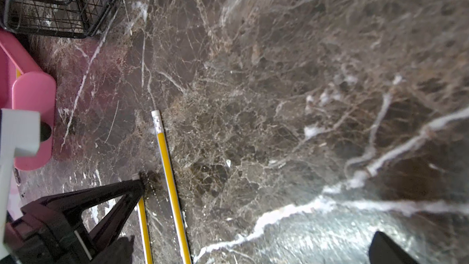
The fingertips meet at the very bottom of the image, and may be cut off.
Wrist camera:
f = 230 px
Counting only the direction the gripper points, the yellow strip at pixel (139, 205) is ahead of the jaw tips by 12 cm.
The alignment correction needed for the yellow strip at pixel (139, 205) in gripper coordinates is 11 cm left and 10 cm down.
